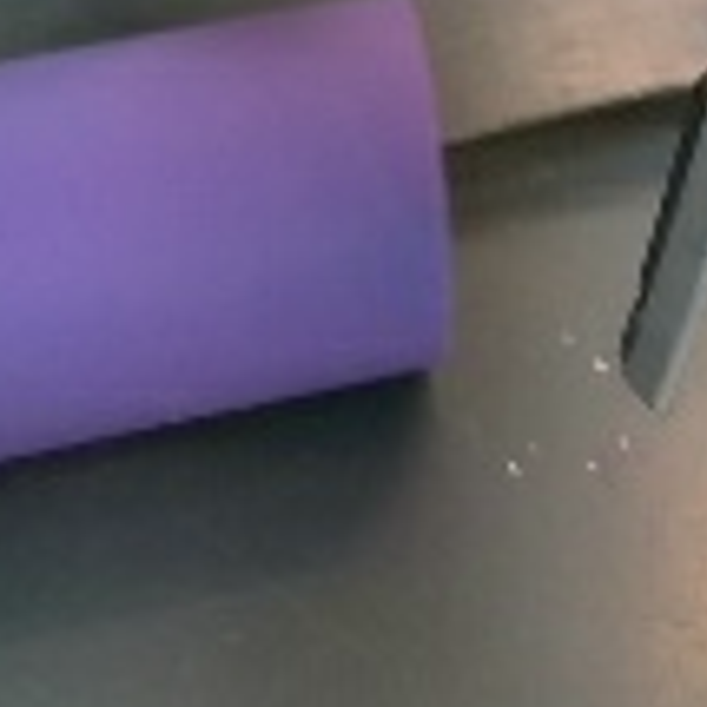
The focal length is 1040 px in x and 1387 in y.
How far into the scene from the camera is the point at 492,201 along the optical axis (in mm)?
212

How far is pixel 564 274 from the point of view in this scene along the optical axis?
0.661 feet

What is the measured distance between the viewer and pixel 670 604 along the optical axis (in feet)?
0.545

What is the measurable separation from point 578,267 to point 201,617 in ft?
0.289

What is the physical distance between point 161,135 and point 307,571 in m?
0.058

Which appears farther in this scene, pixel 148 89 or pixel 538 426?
pixel 538 426

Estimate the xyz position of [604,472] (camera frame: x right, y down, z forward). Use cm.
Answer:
(4.3, 1.5, 17.9)

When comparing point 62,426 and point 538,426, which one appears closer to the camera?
point 62,426

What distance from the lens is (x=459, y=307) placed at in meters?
0.198

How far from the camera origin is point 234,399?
16.8 centimetres

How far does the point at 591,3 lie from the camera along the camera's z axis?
0.207 m

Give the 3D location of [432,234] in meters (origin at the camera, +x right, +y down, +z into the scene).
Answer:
(0.012, -0.014, 0.158)

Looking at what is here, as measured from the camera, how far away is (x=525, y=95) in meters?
0.207

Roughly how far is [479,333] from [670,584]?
4.9 centimetres

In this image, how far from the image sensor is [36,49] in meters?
0.197

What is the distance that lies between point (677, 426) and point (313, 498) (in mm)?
65

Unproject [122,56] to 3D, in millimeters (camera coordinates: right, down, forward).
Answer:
(-36, -35, 161)

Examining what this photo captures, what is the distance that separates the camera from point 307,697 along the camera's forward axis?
16.1cm

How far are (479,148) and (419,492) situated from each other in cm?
6.0

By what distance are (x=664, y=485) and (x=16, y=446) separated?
0.107m
